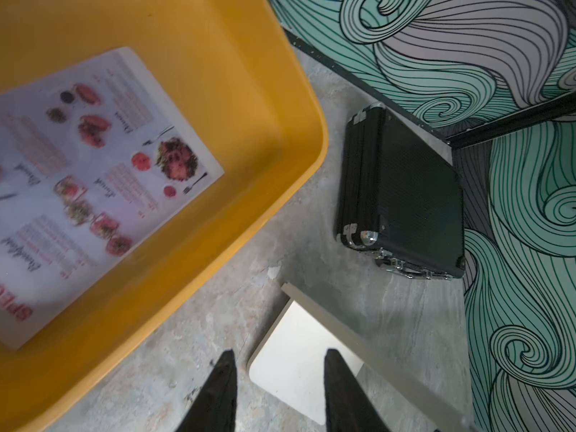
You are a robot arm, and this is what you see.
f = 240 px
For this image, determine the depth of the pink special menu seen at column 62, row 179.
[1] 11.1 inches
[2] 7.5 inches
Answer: [2] 7.5 inches
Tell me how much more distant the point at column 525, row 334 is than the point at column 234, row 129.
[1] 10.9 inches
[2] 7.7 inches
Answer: [1] 10.9 inches
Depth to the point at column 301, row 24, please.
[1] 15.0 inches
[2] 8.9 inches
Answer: [1] 15.0 inches
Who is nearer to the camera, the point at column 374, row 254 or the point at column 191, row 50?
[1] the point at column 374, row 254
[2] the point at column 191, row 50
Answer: [2] the point at column 191, row 50
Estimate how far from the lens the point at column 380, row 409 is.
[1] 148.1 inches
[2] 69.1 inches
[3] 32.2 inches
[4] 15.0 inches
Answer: [4] 15.0 inches
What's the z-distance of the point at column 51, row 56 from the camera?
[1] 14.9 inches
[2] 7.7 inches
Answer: [2] 7.7 inches
